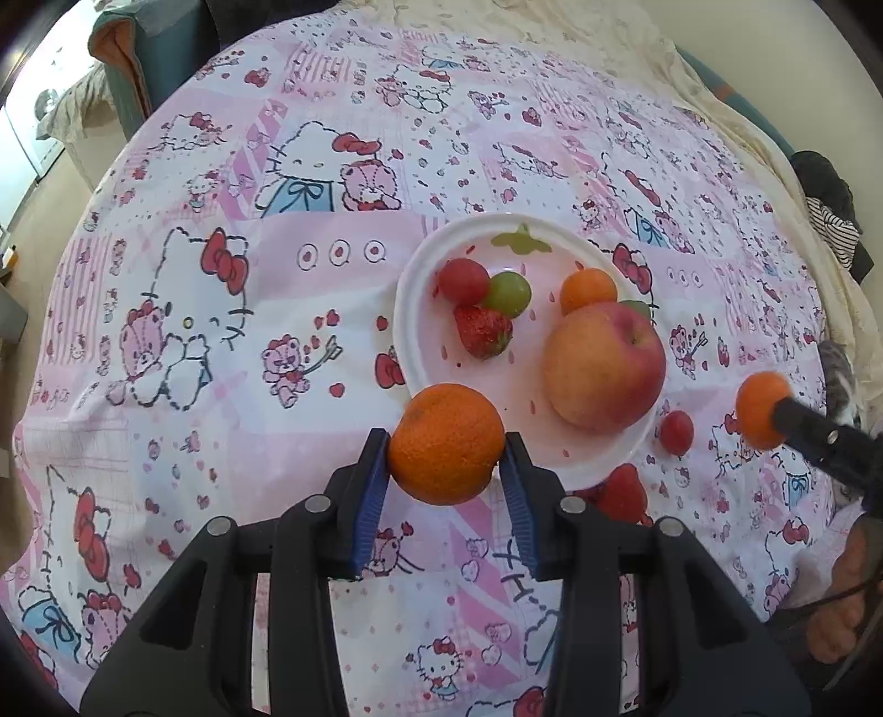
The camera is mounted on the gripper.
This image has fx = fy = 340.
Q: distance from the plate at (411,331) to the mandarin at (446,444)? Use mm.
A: Around 104 mm.
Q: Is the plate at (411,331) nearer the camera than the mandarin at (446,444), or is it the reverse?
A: Looks like the mandarin.
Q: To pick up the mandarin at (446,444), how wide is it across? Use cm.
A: I'd say 3.4 cm.
